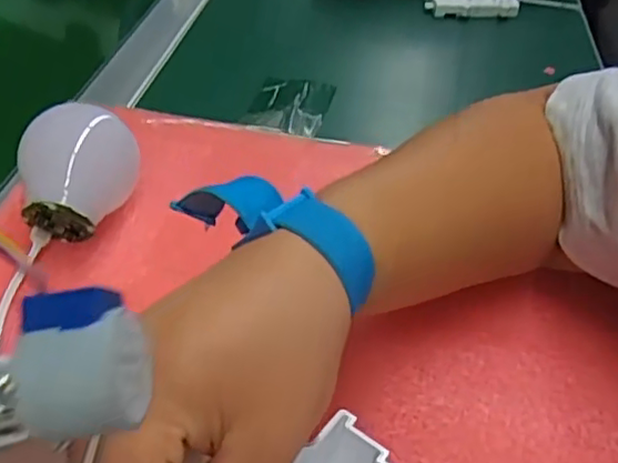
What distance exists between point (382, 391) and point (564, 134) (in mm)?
140

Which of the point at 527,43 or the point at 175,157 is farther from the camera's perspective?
the point at 527,43

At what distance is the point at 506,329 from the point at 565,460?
70mm

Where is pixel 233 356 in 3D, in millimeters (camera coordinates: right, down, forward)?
(-21, 34, 184)

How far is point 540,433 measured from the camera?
11.30 inches

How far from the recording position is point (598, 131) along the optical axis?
28.9 centimetres

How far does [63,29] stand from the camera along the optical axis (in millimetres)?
694

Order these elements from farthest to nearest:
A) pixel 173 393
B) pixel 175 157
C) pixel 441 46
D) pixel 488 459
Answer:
1. pixel 441 46
2. pixel 175 157
3. pixel 488 459
4. pixel 173 393

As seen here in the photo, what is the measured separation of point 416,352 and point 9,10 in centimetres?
58.8

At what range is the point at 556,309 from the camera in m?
0.34

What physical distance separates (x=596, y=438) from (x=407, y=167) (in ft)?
0.46

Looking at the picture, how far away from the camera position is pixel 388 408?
11.49 inches

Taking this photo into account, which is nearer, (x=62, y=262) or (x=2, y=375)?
(x=2, y=375)

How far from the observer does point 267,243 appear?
21.8 cm

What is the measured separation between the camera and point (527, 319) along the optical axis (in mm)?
336

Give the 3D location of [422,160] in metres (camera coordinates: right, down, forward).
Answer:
(0.046, -0.029, 0.275)

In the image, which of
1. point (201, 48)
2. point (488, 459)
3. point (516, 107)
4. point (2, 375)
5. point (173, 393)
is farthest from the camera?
point (201, 48)

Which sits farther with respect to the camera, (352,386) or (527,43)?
(527,43)

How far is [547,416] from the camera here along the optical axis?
0.29 metres

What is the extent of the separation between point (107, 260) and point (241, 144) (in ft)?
0.42

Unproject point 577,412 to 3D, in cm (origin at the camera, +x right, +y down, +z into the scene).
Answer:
(11.5, 7.8, 29.5)

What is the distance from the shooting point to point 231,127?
0.44 meters

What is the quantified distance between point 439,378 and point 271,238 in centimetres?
12.8
